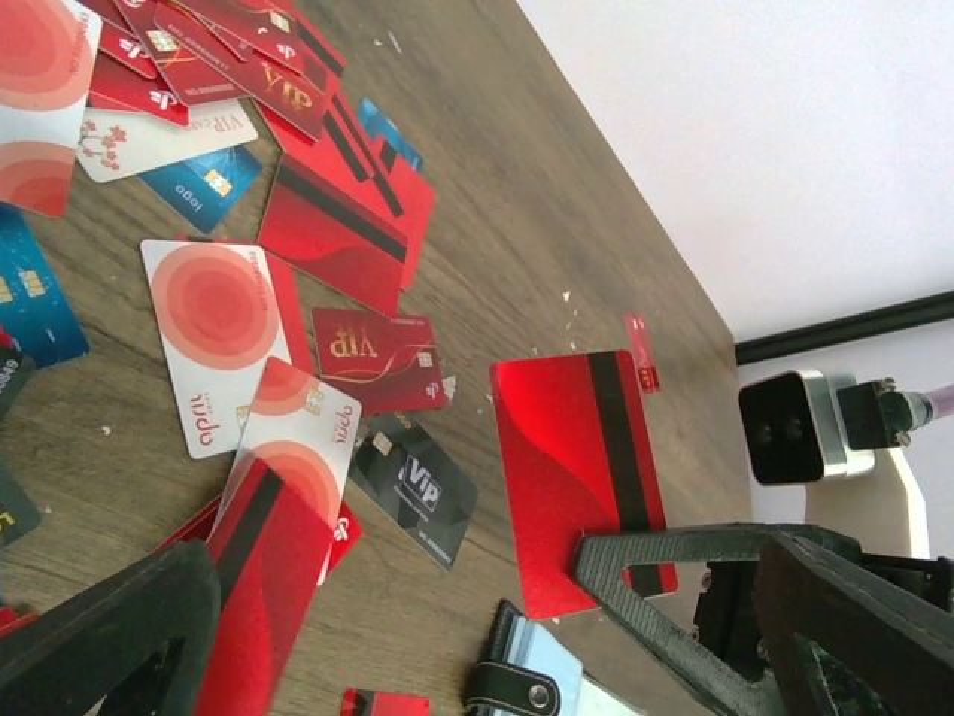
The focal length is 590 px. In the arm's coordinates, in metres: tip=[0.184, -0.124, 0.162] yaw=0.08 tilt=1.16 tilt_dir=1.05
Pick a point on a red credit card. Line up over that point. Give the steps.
Red credit card: at (571, 421)
Going straight down, the gripper lands at: (102, 600)
Error right in the image ~ 0.085 m
Error up in the image ~ 0.055 m
Image right, in the arm's axes = (cos(yaw), sin(yaw)) = (cos(0.08), sin(0.08)) = (0.997, 0.080)
Image up, in the arm's axes = (-sin(yaw), cos(yaw)) = (-0.080, 0.997)
Move = error right * image right + error up * image up = 0.085 * (0.997, 0.080) + 0.055 * (-0.080, 0.997) = (0.080, 0.062) m
Target = tip + move = (0.184, -0.124) + (0.080, 0.062) = (0.264, -0.062) m
Distance to move = sqrt(0.080**2 + 0.062**2) = 0.101 m
Lined up before the move (within 0.02 m)? 0.101 >= 0.02, so no
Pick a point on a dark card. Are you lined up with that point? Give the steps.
Dark card: at (403, 469)
Going straight down, the gripper lands at: (102, 600)
Error right in the image ~ 0.127 m
Error up in the image ~ 0.067 m
Image right, in the arm's axes = (cos(yaw), sin(yaw)) = (cos(0.08), sin(0.08)) = (0.997, 0.080)
Image up, in the arm's axes = (-sin(yaw), cos(yaw)) = (-0.080, 0.997)
Move = error right * image right + error up * image up = 0.127 * (0.997, 0.080) + 0.067 * (-0.080, 0.997) = (0.121, 0.077) m
Target = tip + move = (0.184, -0.124) + (0.121, 0.077) = (0.305, -0.047) m
Distance to move = sqrt(0.121**2 + 0.077**2) = 0.143 m
Lined up (within 0.02 m)? 0.143 >= 0.02, so no
